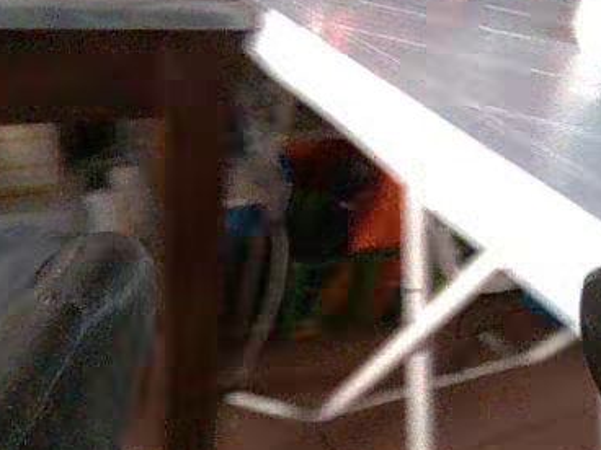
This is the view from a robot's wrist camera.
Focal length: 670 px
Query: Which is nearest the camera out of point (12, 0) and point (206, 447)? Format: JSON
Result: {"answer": "point (12, 0)"}
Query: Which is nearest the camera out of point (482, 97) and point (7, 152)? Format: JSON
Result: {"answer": "point (482, 97)"}
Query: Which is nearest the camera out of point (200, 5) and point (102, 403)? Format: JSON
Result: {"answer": "point (102, 403)"}
